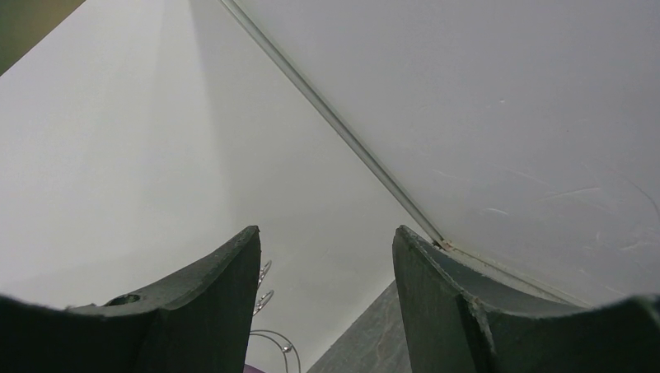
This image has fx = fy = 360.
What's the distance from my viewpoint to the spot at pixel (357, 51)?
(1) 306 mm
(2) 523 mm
(2) 523 mm

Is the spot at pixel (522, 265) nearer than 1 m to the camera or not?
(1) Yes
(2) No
(1) Yes

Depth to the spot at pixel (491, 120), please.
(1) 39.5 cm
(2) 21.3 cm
(1) 39.5 cm

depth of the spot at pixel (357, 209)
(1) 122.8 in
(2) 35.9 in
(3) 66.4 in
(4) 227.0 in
(2) 35.9 in

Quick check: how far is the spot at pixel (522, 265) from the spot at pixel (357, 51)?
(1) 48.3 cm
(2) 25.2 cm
(1) 48.3 cm

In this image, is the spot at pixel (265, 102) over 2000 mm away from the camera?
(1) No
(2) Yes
(1) No

